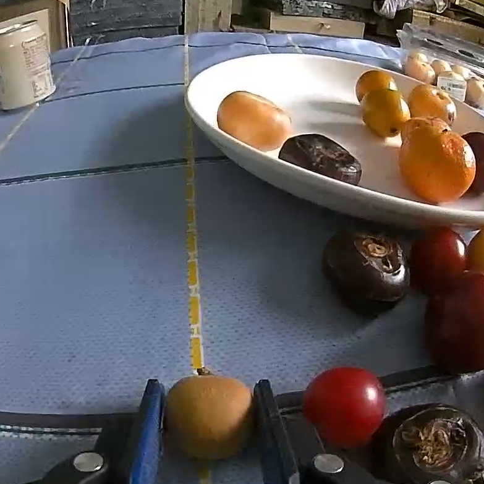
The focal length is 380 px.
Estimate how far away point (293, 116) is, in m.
0.269
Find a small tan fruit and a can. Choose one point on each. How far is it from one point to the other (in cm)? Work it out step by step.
Small tan fruit: at (208, 416), depth ≈ 10.7 cm
Can: at (21, 67), depth ≈ 29.1 cm
Gap in the image plane ≈ 31.8 cm
Depth gap = 29.1 - 10.7 = 18.4 cm
Total distance = √(gap in the image plane² + depth gap²) = √(31.8² + 18.4²) = 36.7 cm
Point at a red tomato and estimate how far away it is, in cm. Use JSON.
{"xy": [344, 406], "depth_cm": 10.8}
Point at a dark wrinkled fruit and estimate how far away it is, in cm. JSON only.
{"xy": [434, 446], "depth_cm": 9.7}
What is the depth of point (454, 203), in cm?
19.6
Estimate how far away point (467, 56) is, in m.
0.358
